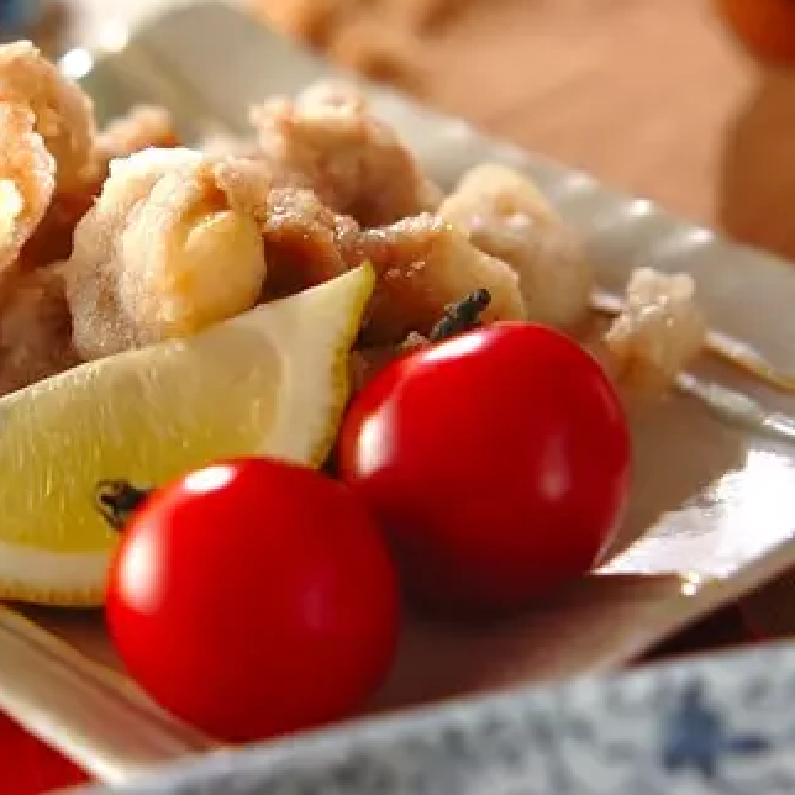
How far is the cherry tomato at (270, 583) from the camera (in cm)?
60.0
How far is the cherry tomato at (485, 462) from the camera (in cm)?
62.3
